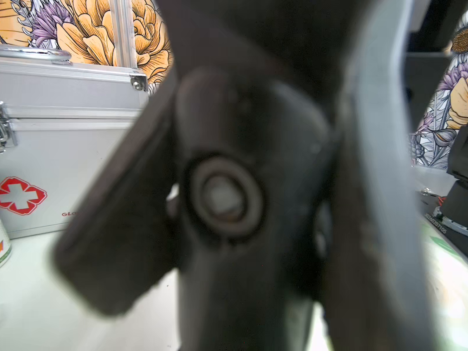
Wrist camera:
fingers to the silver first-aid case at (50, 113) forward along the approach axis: 12.2 cm
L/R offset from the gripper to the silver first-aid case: left by 17.6 cm
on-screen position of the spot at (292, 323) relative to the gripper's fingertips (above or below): below
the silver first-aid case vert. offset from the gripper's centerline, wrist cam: up by 4.9 cm
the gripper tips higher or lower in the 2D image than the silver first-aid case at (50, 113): lower
